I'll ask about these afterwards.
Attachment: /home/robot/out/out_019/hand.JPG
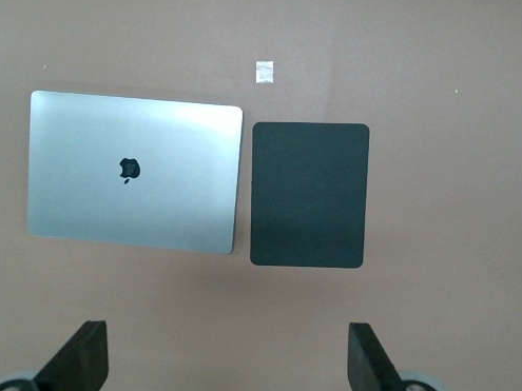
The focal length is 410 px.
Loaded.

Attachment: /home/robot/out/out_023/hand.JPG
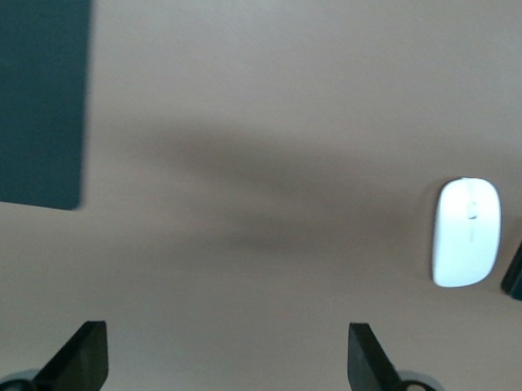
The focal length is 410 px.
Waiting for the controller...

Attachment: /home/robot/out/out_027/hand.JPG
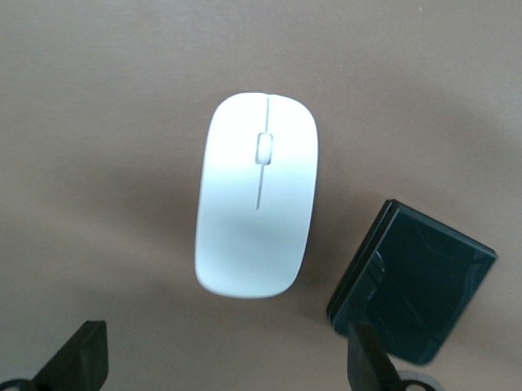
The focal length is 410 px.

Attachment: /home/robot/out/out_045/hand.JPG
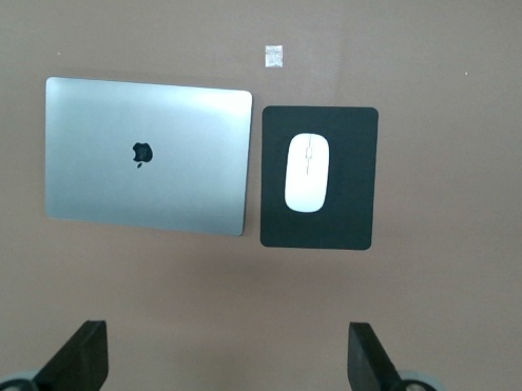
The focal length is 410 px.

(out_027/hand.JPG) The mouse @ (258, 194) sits 20.6cm from the camera.
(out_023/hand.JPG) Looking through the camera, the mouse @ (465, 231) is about 38.0cm away.
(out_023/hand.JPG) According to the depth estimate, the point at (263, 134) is 35.7cm from the camera.
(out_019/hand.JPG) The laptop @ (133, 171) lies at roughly 58.0cm from the camera.
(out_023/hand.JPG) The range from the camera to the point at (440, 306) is 43.2cm.
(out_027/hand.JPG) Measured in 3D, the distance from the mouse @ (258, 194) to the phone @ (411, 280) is 10.9cm.
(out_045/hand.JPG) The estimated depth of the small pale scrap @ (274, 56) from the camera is 56.7cm.
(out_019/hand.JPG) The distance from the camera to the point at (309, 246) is 59.7cm.
